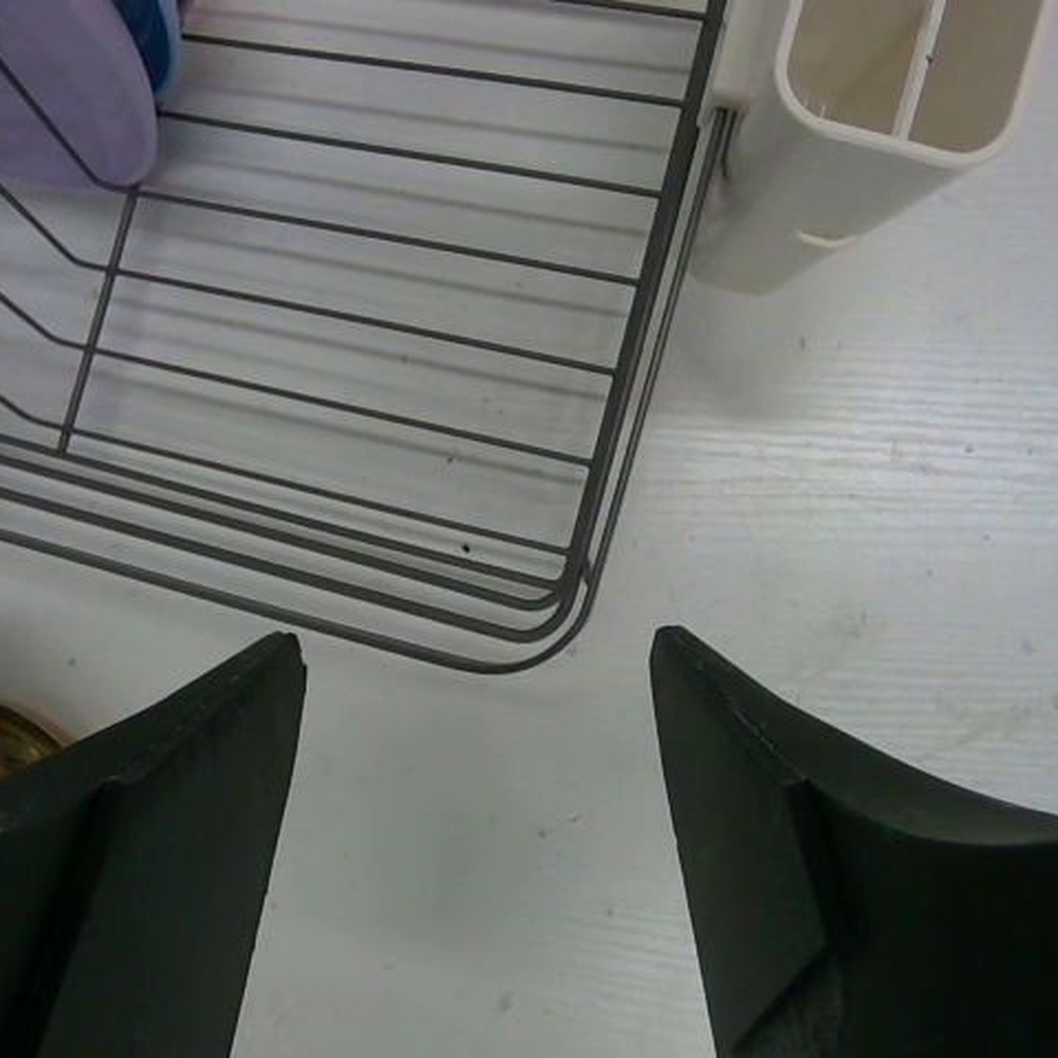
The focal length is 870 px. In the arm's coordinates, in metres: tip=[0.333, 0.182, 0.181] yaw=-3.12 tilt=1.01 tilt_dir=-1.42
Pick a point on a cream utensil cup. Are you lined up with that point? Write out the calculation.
Cream utensil cup: pixel (889, 111)
Spot straight below the gripper: (582, 643)
Offset right in the image: about 0.085 m
Offset up in the image: about 0.120 m
Image right, in the arm's axes = (cos(yaw), sin(yaw)) = (cos(-3.12), sin(-3.12)) = (-1.000, -0.022)
Image up, in the arm's axes = (-sin(yaw), cos(yaw)) = (0.022, -1.000)
Move = offset right * image right + offset up * image up = 0.085 * (-1.000, -0.022) + 0.120 * (0.022, -1.000) = (-0.082, -0.122) m
Goal = tip + move = (0.333, 0.182) + (-0.082, -0.122) = (0.251, 0.060) m
Length of the move = sqrt((-0.082)^2 + (-0.122)^2) = 0.147 m
Lined up (within 0.02 m)? 0.147 >= 0.02, so no
